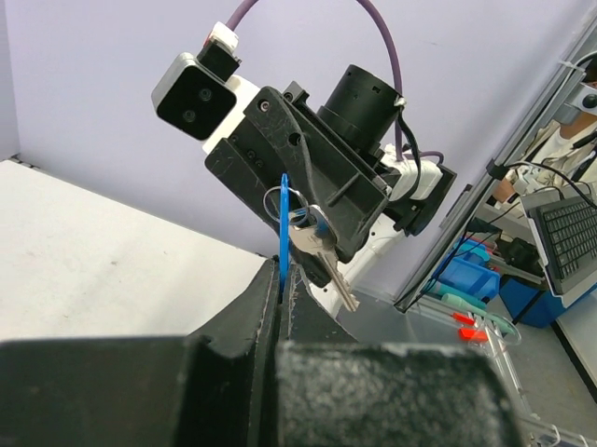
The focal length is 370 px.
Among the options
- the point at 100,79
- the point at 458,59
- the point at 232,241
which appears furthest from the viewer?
the point at 232,241

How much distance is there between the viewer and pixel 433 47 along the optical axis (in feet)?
2.10

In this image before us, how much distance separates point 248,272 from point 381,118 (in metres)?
0.60

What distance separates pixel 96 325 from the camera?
1.994ft

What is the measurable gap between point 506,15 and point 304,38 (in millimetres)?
339

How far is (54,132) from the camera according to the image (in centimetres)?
85.4

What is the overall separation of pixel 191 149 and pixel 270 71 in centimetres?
25.5

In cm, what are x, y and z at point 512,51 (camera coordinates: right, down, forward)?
(37.2, -30.4, 62.5)

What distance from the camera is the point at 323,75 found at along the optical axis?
2.269 feet

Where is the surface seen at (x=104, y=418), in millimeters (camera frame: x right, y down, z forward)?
(-16, 16, 30)

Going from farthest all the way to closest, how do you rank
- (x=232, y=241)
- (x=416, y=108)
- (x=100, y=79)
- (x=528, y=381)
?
1. (x=528, y=381)
2. (x=232, y=241)
3. (x=100, y=79)
4. (x=416, y=108)

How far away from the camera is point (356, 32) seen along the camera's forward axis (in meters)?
0.65

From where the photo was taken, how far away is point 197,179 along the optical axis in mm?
862

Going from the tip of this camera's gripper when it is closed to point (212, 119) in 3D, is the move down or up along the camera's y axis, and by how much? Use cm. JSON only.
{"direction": "up", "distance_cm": 9.1}

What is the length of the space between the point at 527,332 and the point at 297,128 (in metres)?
2.75

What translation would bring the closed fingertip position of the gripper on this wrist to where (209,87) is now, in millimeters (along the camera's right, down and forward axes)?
(-52, -109, 88)

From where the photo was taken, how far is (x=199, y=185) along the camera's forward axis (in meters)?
0.87

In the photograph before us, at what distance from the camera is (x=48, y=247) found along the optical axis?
2.301 feet

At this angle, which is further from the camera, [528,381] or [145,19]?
[528,381]

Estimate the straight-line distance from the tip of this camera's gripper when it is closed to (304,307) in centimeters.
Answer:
5.4

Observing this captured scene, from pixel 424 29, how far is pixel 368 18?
9.9cm

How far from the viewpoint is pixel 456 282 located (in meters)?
1.07

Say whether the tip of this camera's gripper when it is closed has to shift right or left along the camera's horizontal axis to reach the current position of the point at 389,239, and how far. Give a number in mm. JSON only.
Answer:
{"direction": "right", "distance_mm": 151}

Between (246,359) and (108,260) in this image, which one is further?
(108,260)

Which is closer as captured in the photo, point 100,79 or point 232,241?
point 100,79

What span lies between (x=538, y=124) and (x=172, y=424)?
2.537 feet

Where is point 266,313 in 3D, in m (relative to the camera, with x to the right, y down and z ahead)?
(-0.008, 0.021, 0.091)
